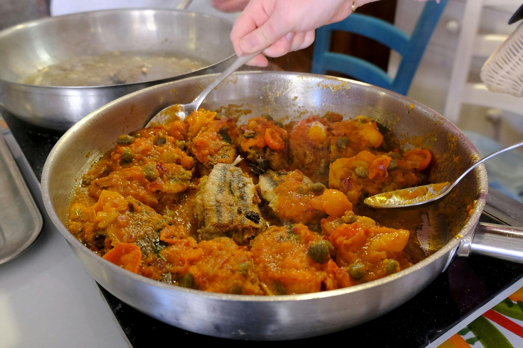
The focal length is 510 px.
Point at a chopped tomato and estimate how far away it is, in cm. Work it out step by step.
Location: (332, 202)
Endpoints: (311, 200), (352, 205)
Span in pixels = √((352 - 311)² + (205 - 200)²) = 41 px
Real span ≈ 3.1 cm
Distance = focal length × real span / span in pixels = 510 × 3.1 / 41 = 38.6 cm
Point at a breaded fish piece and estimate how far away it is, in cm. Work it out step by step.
Location: (228, 205)
Endpoints: (219, 163), (237, 242)
Span in pixels = √((237 - 219)² + (242 - 163)²) = 81 px
Real span ≈ 6.1 cm
Distance = focal length × real span / span in pixels = 510 × 6.1 / 81 = 38.4 cm
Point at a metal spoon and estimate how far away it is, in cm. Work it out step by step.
Location: (202, 95)
Endpoints: (145, 126), (260, 51)
Span in pixels = √((260 - 145)² + (126 - 51)²) = 137 px
Real span ≈ 12.6 cm
Distance = focal length × real span / span in pixels = 510 × 12.6 / 137 = 46.9 cm
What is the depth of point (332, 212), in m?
0.386
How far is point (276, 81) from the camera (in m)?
0.493
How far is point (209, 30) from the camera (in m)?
0.624
